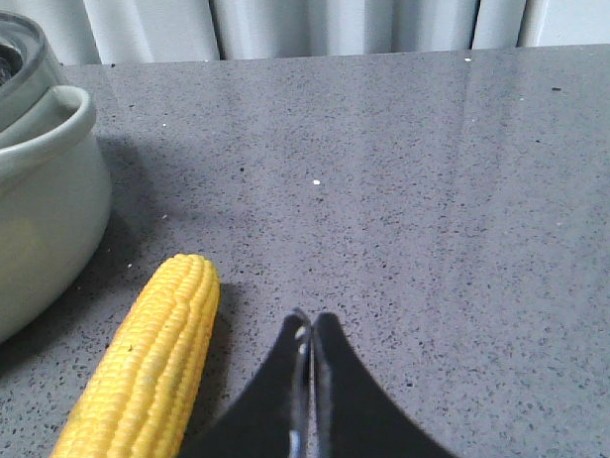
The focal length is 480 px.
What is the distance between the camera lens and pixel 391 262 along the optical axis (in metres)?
0.319

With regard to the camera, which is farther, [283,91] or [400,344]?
[283,91]

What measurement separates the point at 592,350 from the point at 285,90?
1.235 feet

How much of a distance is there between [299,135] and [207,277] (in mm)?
216

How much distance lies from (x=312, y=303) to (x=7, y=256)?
0.165 meters

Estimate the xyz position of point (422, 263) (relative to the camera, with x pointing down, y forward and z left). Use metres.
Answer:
(0.022, 0.317, -0.077)

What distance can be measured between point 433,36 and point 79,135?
1.519 ft

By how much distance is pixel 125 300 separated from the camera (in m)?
0.310

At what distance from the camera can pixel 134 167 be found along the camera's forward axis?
426mm

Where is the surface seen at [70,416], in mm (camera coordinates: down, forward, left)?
(78, 208, 98)

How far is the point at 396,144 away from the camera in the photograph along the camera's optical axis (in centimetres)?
42.5

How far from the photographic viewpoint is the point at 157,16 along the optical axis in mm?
556

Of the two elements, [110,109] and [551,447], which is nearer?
[551,447]

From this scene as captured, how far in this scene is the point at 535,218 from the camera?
0.342 meters

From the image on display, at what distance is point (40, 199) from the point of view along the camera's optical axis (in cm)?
25.7

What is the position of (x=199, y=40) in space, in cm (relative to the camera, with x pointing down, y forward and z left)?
(-22.5, 57.7, 12.6)

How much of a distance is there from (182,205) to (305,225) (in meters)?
0.101

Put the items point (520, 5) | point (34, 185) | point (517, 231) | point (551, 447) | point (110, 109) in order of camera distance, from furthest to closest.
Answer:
point (520, 5)
point (110, 109)
point (517, 231)
point (34, 185)
point (551, 447)

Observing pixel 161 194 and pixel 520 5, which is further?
pixel 520 5

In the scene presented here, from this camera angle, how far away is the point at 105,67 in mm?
593

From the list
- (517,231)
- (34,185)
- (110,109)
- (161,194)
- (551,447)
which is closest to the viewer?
(551,447)

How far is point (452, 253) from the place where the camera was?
0.321m

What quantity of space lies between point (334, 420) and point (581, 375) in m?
0.229
